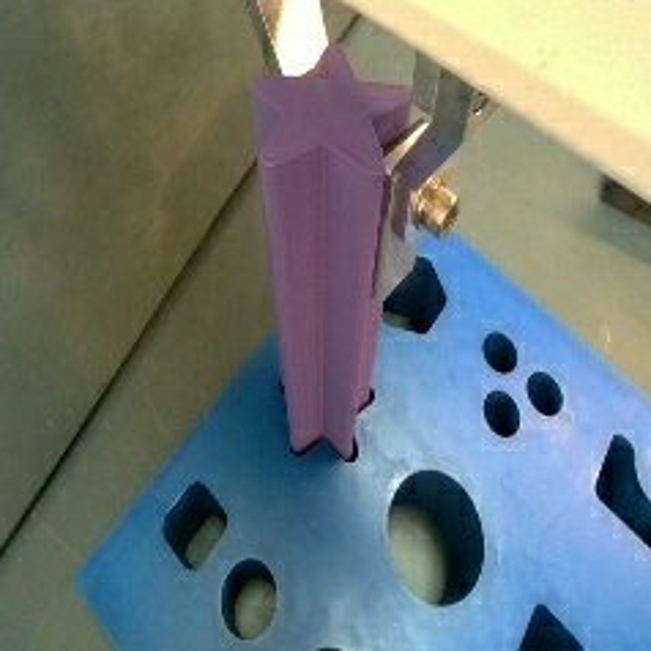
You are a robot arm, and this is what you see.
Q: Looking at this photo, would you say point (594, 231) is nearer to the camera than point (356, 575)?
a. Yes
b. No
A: b
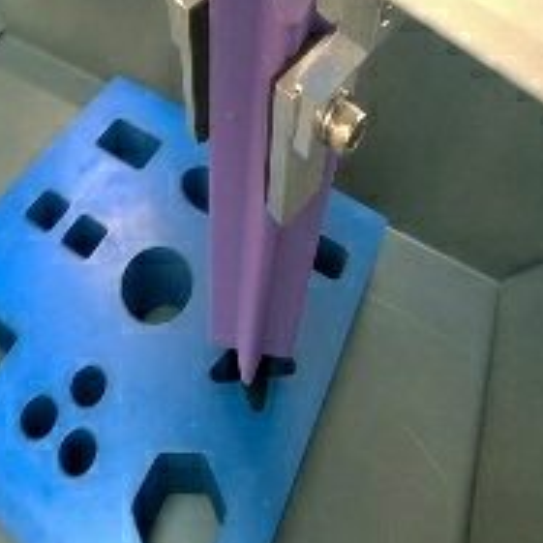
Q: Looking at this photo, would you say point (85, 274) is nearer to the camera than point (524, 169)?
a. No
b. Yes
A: b
